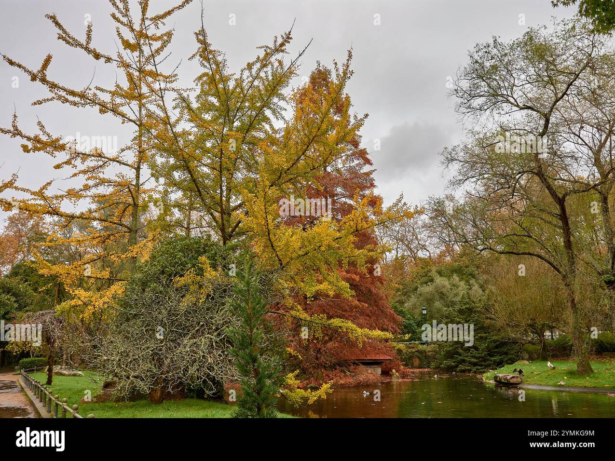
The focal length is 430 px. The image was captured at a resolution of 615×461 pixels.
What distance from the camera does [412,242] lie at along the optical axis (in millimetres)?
44087

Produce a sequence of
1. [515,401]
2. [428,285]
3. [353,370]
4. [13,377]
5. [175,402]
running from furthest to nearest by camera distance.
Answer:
1. [428,285]
2. [13,377]
3. [353,370]
4. [515,401]
5. [175,402]

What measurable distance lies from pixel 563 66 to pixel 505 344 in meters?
16.7

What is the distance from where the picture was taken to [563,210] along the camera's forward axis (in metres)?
17.9

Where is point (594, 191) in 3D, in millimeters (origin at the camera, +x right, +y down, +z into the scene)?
(12454, -1684, 18893)

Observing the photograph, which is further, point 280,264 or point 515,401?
point 515,401

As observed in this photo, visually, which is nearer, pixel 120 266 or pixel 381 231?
pixel 120 266

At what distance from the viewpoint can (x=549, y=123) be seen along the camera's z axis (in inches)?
696

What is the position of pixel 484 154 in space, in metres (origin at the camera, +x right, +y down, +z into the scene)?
(7.66, -3.32, 18.90)

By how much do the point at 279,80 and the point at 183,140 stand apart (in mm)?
2511

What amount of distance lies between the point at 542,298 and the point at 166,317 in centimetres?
2038

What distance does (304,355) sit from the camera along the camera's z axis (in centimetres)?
1532

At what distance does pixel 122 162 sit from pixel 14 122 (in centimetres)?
359

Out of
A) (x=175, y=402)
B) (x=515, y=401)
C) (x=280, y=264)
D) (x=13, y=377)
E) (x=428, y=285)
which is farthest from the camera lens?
(x=428, y=285)

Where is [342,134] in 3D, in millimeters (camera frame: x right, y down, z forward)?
(699, -1905, 8644)

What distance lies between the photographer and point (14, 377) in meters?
21.8

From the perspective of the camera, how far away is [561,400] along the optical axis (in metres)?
14.1

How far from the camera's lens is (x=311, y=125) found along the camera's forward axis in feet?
27.8

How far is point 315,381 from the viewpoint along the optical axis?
1511 centimetres

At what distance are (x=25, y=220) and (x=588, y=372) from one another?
40.6 m

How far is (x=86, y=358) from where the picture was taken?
10106 mm

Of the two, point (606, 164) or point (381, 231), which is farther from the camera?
point (381, 231)
